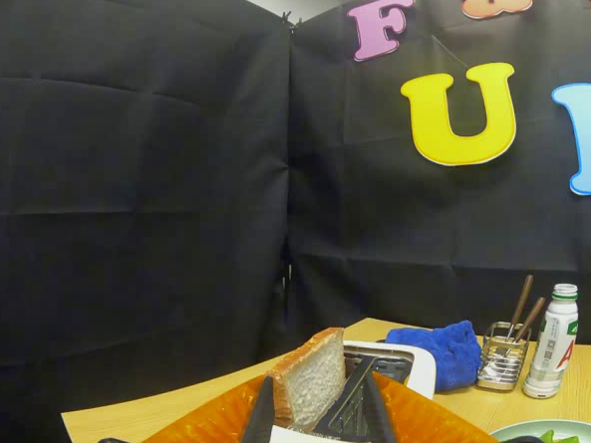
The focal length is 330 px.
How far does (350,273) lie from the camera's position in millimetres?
961

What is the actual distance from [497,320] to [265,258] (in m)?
0.747

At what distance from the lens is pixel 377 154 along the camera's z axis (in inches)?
35.91

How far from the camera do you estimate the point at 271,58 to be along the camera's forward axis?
1.145 metres

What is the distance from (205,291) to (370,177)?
61.5cm

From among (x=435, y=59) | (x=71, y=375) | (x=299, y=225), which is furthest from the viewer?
(x=299, y=225)

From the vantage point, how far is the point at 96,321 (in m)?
0.676

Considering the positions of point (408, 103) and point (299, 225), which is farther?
point (299, 225)

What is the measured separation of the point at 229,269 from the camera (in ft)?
3.231

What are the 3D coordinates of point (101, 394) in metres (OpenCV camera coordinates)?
(-0.543, 0.512, 0.643)

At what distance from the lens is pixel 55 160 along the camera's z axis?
624 mm

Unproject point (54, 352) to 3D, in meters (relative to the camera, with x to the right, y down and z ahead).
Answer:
(-0.612, 0.347, 0.578)

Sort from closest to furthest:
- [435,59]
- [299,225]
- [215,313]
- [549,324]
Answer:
1. [549,324]
2. [435,59]
3. [215,313]
4. [299,225]

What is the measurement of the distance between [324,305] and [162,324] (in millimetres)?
517

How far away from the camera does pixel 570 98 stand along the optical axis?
48.3cm

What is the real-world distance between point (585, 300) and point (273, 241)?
94.8cm

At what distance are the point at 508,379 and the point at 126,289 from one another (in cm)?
86.2

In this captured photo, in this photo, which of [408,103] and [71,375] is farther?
[408,103]

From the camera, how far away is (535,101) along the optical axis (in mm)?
558

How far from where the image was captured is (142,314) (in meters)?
0.769

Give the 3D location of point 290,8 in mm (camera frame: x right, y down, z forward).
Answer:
(-57, -1262, 1329)

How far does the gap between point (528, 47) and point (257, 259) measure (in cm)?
110.0
